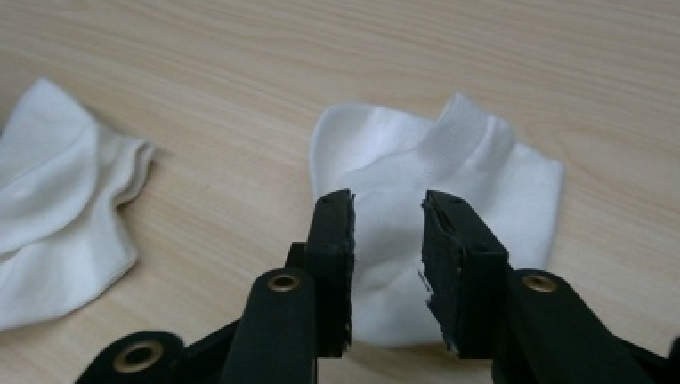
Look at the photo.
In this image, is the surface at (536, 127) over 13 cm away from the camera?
Yes
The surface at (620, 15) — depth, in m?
Approx. 0.219 m
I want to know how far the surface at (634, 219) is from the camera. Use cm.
Approx. 14.7 cm
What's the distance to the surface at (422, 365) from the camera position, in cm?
Approx. 12.4 cm
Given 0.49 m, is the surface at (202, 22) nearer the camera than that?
Yes
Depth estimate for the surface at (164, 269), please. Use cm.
Approx. 15.0 cm
